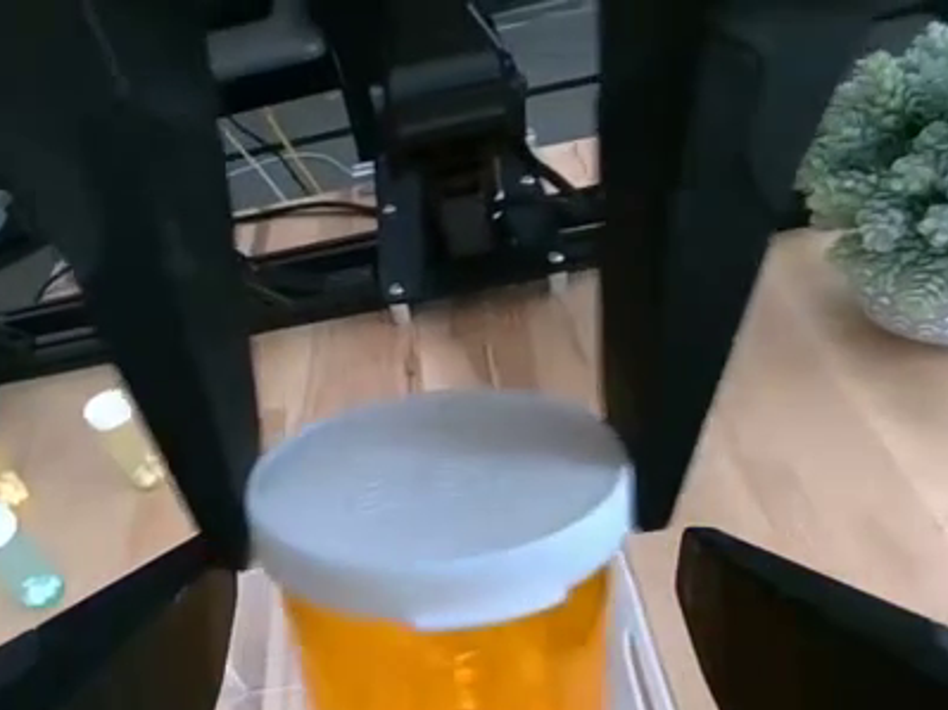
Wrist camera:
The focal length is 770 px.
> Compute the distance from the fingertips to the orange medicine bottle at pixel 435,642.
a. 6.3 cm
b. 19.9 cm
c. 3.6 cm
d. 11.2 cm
c
